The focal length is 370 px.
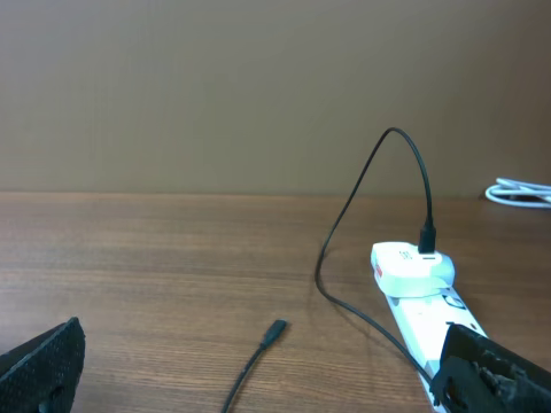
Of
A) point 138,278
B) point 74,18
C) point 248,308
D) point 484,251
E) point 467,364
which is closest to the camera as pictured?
point 467,364

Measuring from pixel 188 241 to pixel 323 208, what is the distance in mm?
216

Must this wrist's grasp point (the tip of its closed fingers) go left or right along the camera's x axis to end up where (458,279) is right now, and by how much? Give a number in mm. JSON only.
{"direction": "right", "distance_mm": 208}

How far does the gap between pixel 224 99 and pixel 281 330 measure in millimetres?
371

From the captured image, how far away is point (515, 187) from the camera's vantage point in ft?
1.950

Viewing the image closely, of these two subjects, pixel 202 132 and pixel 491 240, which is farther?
pixel 202 132

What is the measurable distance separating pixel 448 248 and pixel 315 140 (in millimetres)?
252

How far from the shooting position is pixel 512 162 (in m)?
0.597

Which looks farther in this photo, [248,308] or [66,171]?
[66,171]

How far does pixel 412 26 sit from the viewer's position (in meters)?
0.519

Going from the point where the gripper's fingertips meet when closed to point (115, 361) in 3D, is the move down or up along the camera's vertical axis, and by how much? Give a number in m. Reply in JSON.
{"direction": "down", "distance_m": 0.101}

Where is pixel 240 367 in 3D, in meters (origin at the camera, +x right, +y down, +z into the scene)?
(-0.030, 0.136, 0.313)

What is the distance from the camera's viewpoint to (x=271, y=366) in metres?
0.313

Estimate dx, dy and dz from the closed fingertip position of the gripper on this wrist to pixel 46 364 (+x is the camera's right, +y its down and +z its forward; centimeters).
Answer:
(-4.5, -0.1, -1.8)

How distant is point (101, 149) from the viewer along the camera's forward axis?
0.621 metres

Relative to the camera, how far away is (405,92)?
1.832 ft

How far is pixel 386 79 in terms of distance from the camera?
551 mm

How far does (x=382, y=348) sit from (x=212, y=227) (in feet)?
0.950

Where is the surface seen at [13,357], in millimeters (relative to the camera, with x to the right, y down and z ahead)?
(-51, 29, 69)

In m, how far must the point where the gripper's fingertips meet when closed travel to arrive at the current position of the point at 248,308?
0.295

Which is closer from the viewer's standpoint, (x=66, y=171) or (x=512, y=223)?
(x=512, y=223)

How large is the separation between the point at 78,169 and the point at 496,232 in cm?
66.8

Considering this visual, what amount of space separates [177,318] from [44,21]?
489mm

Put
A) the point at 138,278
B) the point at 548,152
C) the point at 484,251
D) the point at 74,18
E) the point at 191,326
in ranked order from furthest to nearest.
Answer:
the point at 548,152 → the point at 74,18 → the point at 484,251 → the point at 138,278 → the point at 191,326

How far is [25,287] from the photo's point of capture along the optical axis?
41.0cm

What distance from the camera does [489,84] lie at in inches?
21.56

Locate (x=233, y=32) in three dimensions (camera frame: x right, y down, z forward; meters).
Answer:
(-0.061, -0.251, 0.532)
